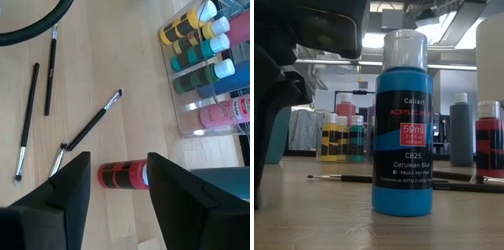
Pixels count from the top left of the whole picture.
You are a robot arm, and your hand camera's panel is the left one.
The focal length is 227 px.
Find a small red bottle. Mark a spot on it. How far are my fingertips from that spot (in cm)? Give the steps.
Where the fingertips would meet: at (122, 162), depth ≈ 10.9 cm
Small red bottle: at (121, 174), depth ≈ 26.0 cm
Ahead = object depth - fingertip depth = 26.0 - 10.9 = 15.1 cm
Right of the fingertips ≈ 1.4 cm
Down from the fingertips ≈ 4.0 cm
Straight-line distance = sqrt(ahead^2 + right^2 + down^2) = sqrt(15.1^2 + 1.4^2 + 4.0^2) = 15.7 cm
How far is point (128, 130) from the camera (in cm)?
34.8
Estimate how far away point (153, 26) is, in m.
0.444
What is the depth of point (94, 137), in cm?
30.7
